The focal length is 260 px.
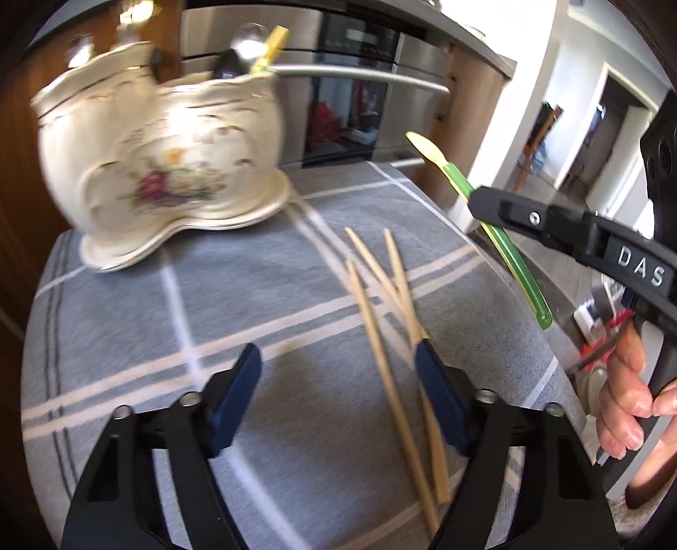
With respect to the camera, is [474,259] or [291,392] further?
[474,259]

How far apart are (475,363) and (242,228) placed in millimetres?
198

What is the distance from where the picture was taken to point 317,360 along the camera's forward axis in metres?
0.140

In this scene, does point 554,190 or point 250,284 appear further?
point 554,190

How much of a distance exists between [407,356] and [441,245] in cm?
11.4

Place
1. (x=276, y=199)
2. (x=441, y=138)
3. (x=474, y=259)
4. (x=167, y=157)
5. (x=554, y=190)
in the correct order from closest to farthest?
(x=167, y=157) → (x=276, y=199) → (x=474, y=259) → (x=441, y=138) → (x=554, y=190)

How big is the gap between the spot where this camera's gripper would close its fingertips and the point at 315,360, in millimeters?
18

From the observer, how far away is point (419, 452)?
4.40 inches

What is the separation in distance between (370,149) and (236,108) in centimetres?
48.5

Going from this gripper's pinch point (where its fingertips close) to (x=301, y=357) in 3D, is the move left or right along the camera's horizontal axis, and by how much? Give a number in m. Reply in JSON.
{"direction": "left", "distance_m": 0.020}

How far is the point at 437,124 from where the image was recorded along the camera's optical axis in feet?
1.961

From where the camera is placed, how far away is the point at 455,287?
18.9 centimetres

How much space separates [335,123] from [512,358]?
0.466m

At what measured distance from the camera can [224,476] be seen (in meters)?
0.090

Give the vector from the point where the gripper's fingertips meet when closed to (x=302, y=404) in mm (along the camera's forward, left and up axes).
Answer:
(-8, 18, -29)

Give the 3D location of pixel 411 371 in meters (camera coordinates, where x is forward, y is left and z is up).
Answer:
(0.142, -0.043, -0.054)

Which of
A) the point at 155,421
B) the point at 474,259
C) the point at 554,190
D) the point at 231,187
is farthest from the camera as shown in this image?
the point at 554,190

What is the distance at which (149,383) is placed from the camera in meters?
0.110

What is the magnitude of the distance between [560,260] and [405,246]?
1.687 m

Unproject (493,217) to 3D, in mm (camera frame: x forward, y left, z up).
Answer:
(112, -78, 31)

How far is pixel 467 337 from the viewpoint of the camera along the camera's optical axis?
6.36 inches

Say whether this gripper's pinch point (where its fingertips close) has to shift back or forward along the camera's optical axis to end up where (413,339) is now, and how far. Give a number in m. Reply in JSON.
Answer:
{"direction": "forward", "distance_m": 0.021}

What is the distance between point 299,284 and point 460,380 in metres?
0.118

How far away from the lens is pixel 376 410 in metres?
0.125

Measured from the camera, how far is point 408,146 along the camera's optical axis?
60.3cm

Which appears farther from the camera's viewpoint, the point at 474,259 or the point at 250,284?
the point at 474,259

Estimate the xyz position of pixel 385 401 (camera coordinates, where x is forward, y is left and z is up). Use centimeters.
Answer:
(12.9, -2.5, -6.6)
